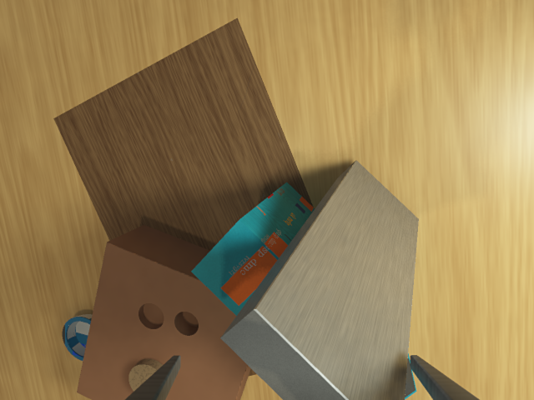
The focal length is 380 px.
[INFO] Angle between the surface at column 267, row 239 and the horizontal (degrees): 89
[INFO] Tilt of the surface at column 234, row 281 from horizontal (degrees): 0
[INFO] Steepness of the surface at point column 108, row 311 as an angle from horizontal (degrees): 0
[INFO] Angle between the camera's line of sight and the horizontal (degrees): 73
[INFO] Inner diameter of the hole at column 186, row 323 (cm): 2
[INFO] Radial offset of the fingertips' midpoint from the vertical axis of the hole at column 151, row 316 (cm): 15
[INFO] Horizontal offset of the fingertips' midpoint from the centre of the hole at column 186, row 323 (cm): 12
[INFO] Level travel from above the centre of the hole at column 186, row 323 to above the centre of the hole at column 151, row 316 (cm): 3
